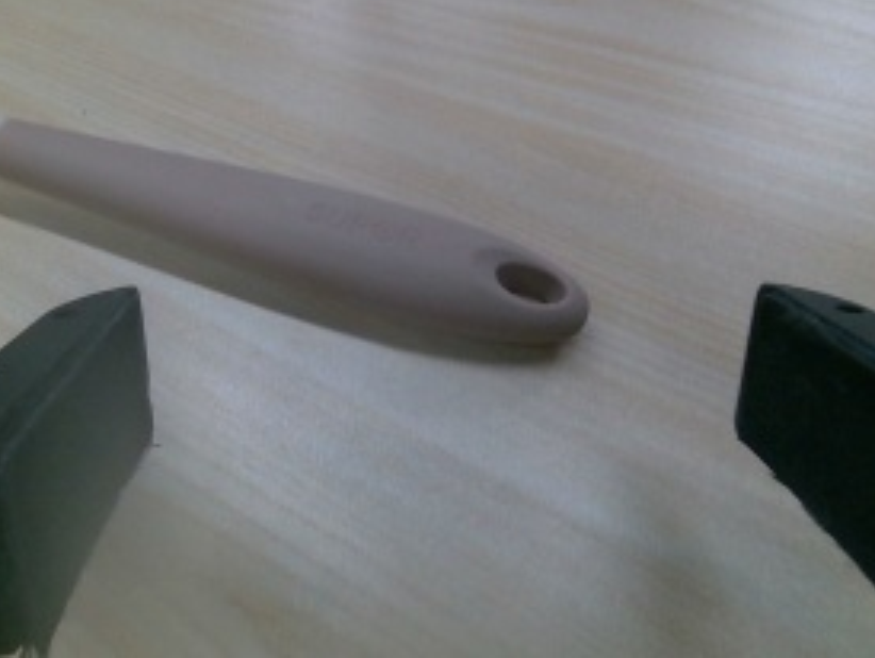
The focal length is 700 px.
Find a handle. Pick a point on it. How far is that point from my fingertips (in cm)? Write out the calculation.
Where the fingertips would meet: at (433, 314), depth ~ 11.2 cm
Handle: at (391, 257), depth ~ 13.1 cm
Ahead = object depth - fingertip depth = 13.1 - 11.2 = 1.9 cm
Right of the fingertips ~ -0.6 cm
Down from the fingertips ~ -1.0 cm
Straight-line distance = sqrt(ahead**2 + right**2 + down**2) = sqrt(1.9**2 + (-0.6)**2 + (-1.0)**2) = 2.2 cm
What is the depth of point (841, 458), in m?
0.077
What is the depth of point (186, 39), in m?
0.197
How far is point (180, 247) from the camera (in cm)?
15.5
